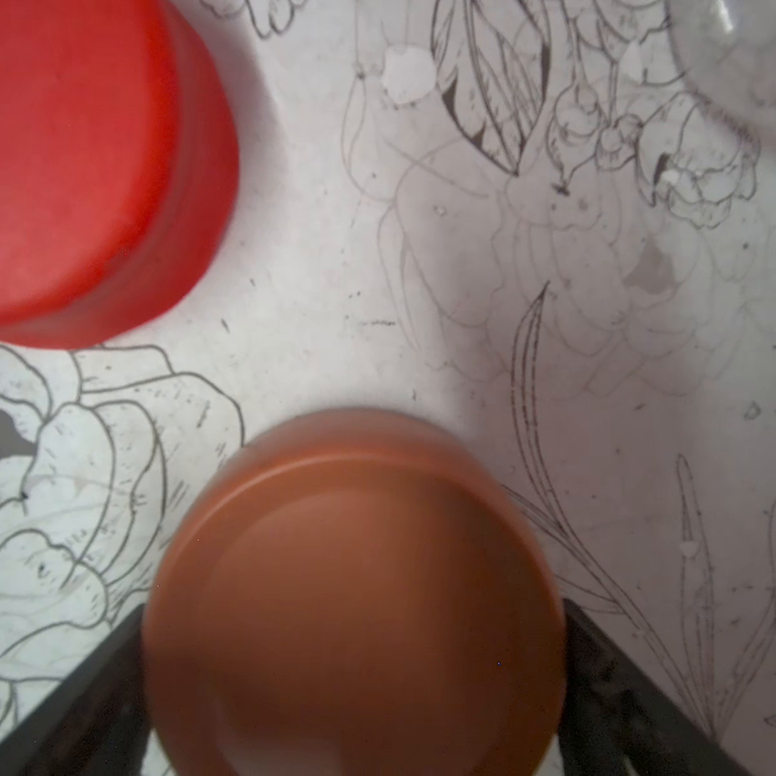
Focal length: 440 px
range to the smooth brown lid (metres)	0.08
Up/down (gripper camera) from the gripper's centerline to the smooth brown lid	up
